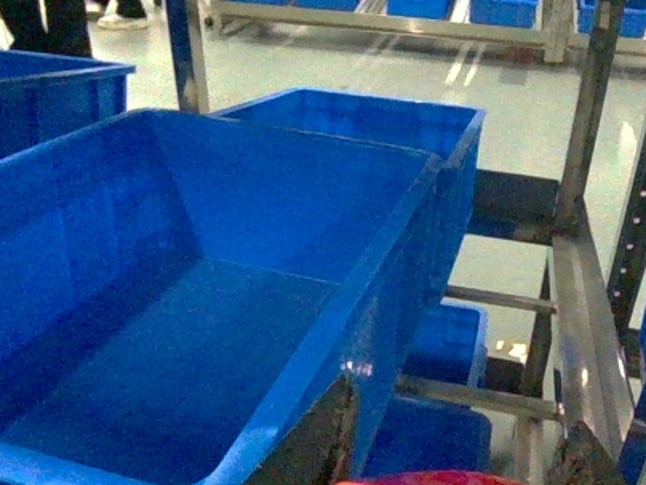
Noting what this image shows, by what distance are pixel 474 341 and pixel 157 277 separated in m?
0.68

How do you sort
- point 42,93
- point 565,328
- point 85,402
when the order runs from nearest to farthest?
1. point 85,402
2. point 565,328
3. point 42,93

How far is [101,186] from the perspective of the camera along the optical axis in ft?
2.06

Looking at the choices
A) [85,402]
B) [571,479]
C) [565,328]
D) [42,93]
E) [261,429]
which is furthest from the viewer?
[42,93]

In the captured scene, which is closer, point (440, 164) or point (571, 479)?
point (571, 479)

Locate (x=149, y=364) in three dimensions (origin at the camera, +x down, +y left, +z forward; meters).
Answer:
(0.103, 0.145, 0.567)

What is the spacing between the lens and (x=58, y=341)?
0.59 metres

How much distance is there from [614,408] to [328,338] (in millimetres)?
349

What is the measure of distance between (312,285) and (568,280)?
14.38 inches

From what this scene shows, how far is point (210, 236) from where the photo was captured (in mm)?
710

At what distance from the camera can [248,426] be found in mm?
266

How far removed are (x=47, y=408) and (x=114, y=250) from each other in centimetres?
18.6

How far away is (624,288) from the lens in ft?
3.15

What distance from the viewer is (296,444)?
0.08 meters

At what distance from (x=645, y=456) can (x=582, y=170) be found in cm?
72.1

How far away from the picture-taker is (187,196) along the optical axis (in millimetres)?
699

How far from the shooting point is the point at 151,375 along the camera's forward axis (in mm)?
556

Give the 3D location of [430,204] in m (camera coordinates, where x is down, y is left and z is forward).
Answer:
(-0.033, -0.094, 0.553)

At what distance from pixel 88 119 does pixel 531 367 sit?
0.89m

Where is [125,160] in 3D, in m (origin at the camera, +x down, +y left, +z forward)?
(-0.080, 0.190, 0.651)

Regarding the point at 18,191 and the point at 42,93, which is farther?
the point at 42,93

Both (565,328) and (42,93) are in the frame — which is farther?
(42,93)

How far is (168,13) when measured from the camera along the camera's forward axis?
1.04 m
